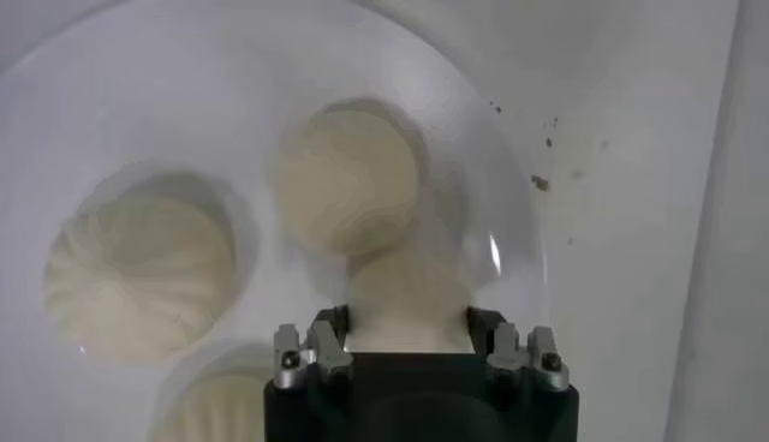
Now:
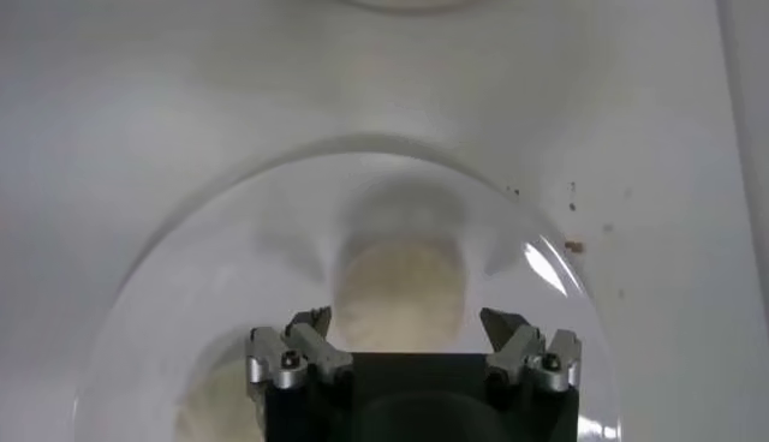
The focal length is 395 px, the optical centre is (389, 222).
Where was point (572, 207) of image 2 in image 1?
[549, 142]
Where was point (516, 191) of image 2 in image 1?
[498, 108]
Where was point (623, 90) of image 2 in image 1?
[630, 40]
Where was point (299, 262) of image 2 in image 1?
[246, 115]
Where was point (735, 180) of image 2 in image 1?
[703, 163]
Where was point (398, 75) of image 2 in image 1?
out of view
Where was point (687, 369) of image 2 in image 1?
[609, 326]
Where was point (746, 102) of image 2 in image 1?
[735, 90]
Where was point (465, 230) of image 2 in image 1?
[438, 130]
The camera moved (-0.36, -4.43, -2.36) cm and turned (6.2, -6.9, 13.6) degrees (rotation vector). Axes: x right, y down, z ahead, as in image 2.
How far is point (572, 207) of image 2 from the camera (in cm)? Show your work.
Same point in image 1: (549, 142)
Lens distortion: small
With the camera's turn undone = (549, 142) rotated by (-6.2, 6.9, -13.6) degrees = (583, 140)
Parallax in y = 140 - 207 = -67 px
Pixels from centre = 140 - 222 = -82 px
Depth = (focal length · move down - pixels from centre · move ahead) / parallax = (395 · (-4.43) - (-82) · (-2.36)) / (-67) = (-1749.85 - 193.52) / (-67) = -1943.37 / (-67) = 29.0 cm
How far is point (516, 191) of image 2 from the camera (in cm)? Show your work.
Same point in image 1: (498, 108)
Lens distortion: small
With the camera's turn undone = (498, 108) rotated by (-6.2, 6.9, -13.6) degrees = (521, 121)
Parallax in y = 121 - 191 = -70 px
Pixels from centre = 121 - 222 = -101 px
Depth = (focal length · move down - pixels from centre · move ahead) / parallax = (395 · (-4.43) - (-101) · (-2.36)) / (-70) = (-1749.85 - 238.36) / (-70) = -1988.21 / (-70) = 28.4 cm
